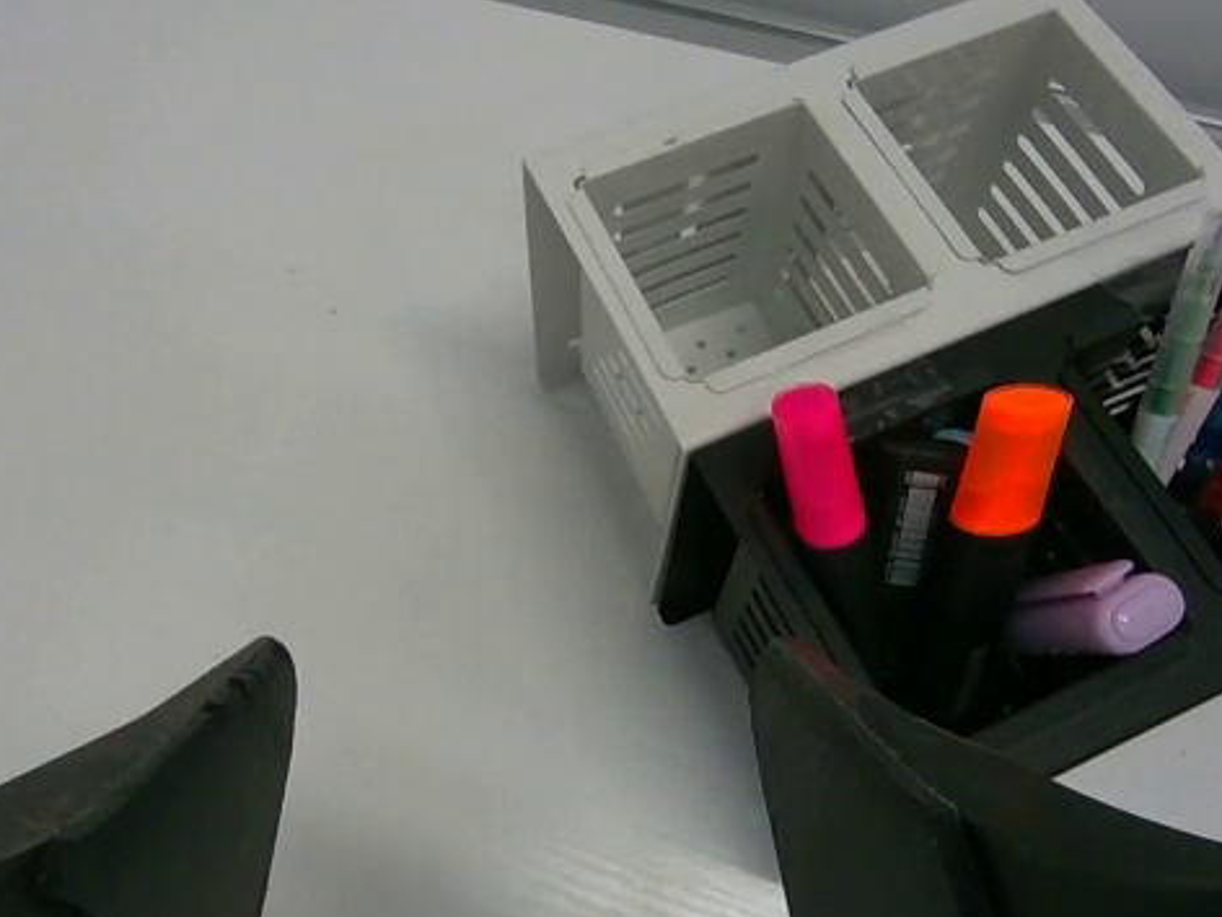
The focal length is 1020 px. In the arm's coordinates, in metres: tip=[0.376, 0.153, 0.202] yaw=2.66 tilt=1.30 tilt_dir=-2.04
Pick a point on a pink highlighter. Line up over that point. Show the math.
Pink highlighter: at (814, 439)
Where the gripper would land: (561, 855)
Error right in the picture ≈ 0.064 m
Error up in the picture ≈ 0.071 m
Picture right, in the arm's axes = (cos(yaw), sin(yaw)) = (cos(2.66), sin(2.66)) = (-0.886, 0.463)
Picture up, in the arm's axes = (-sin(yaw), cos(yaw)) = (-0.463, -0.886)
Move = error right · picture right + error up · picture up = 0.064 · (-0.886, 0.463) + 0.071 · (-0.463, -0.886) = (-0.090, -0.033) m
Target = tip + move = (0.376, 0.153) + (-0.090, -0.033) = (0.286, 0.120) m
Distance to move = √((-0.090)² + (-0.033)²) = 0.096 m
Lined up to begin with (within 0.02 m)? 0.096 ≥ 0.02, so no
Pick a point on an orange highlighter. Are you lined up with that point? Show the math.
Orange highlighter: at (979, 555)
Where the gripper would land: (561, 855)
Error right in the picture ≈ 0.107 m
Error up in the picture ≈ 0.052 m
Picture right, in the arm's axes = (cos(yaw), sin(yaw)) = (cos(2.66), sin(2.66)) = (-0.886, 0.463)
Picture up, in the arm's axes = (-sin(yaw), cos(yaw)) = (-0.463, -0.886)
Move = error right · picture right + error up · picture up = 0.107 · (-0.886, 0.463) + 0.052 · (-0.463, -0.886) = (-0.119, 0.003) m
Target = tip + move = (0.376, 0.153) + (-0.119, 0.003) = (0.257, 0.156) m
Distance to move = √((-0.119)² + 0.003²) = 0.119 m
Lined up (within 0.02 m)? 0.119 ≥ 0.02, so no
